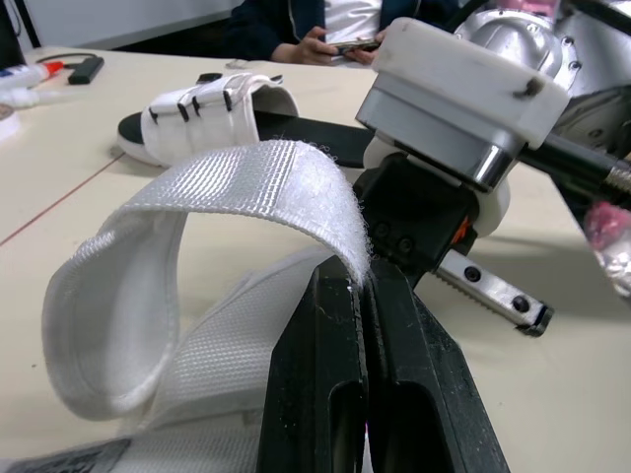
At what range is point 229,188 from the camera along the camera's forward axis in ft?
0.256

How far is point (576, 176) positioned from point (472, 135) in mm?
32

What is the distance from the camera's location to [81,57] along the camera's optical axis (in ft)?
2.207

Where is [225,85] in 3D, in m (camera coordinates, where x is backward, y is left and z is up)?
(-0.308, 0.073, 0.121)

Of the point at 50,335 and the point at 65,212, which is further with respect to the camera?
the point at 65,212

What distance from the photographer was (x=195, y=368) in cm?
9.6

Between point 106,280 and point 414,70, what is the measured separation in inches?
3.53

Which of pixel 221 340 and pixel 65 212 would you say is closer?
pixel 221 340

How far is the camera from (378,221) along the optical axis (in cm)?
13.9

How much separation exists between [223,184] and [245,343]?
0.043 m

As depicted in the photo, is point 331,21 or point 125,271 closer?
point 125,271

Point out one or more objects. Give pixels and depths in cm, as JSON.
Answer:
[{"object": "strap", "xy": [246, 182], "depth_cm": 7.9}]

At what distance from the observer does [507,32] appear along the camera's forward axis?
0.513 feet

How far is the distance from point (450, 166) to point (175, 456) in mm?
93

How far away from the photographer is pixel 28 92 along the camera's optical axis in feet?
1.523

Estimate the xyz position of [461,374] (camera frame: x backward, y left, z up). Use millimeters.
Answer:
(-62, -23, -22)

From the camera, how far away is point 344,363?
5.9cm

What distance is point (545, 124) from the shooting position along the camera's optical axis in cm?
9.1
